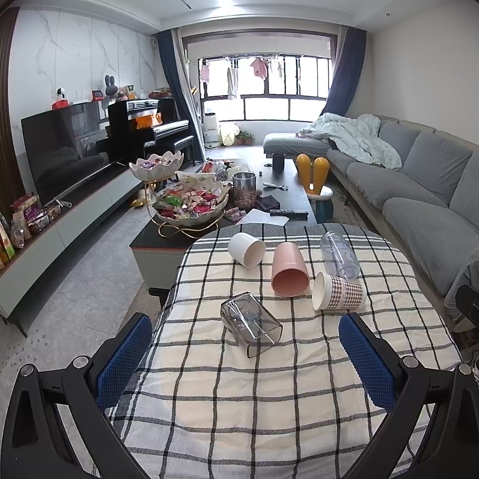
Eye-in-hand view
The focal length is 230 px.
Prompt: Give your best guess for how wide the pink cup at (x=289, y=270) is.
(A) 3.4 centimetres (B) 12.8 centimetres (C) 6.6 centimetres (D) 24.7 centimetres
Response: C

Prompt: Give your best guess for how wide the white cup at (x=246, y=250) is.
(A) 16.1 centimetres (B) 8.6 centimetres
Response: B

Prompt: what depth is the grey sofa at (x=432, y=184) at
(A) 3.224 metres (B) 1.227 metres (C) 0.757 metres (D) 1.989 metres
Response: B

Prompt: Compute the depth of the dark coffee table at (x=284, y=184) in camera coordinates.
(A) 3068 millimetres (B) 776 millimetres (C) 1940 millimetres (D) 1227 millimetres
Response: D

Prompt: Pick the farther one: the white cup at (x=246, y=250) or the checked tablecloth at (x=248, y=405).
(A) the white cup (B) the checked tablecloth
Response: A

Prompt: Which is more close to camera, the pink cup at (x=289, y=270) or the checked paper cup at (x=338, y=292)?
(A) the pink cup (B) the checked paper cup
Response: B

